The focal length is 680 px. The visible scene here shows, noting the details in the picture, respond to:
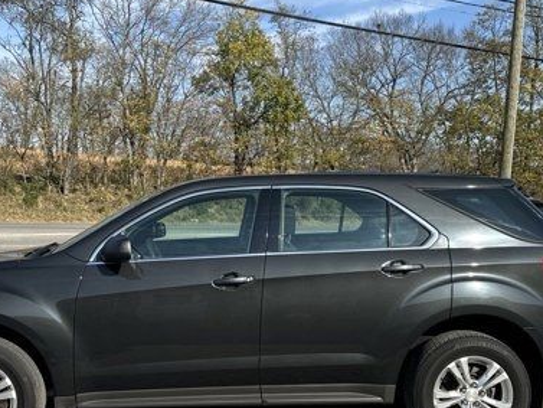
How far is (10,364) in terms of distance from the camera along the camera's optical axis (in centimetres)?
392

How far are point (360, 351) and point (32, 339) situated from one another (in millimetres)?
1968

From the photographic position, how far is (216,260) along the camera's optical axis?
4.16 meters

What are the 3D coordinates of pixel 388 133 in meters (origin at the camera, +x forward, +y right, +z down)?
(36.11, 6.06, -3.66)

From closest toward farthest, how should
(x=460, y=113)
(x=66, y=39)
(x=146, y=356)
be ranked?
(x=146, y=356)
(x=66, y=39)
(x=460, y=113)

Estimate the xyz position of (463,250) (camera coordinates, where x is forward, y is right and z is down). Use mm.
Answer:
(4303, 1192, 289)

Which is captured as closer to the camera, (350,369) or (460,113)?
(350,369)

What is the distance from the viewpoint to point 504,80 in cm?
3555

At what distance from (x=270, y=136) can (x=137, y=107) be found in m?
6.16

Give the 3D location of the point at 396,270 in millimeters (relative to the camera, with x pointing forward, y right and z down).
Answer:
(4203, 765, 407)

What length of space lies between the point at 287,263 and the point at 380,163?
32369 millimetres

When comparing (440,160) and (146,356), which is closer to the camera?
(146,356)

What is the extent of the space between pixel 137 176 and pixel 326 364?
28844 mm

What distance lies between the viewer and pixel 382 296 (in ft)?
13.7

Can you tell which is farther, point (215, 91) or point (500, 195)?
point (215, 91)

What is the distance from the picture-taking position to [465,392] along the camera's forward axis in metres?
4.21

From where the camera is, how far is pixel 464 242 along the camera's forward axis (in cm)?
433

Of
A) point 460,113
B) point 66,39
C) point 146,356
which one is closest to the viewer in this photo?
point 146,356

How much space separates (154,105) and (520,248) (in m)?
27.8

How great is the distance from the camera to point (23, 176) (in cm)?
3261

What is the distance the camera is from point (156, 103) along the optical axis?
3089 centimetres

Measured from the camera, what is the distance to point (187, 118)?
104 ft

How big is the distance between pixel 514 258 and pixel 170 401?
2.30 meters
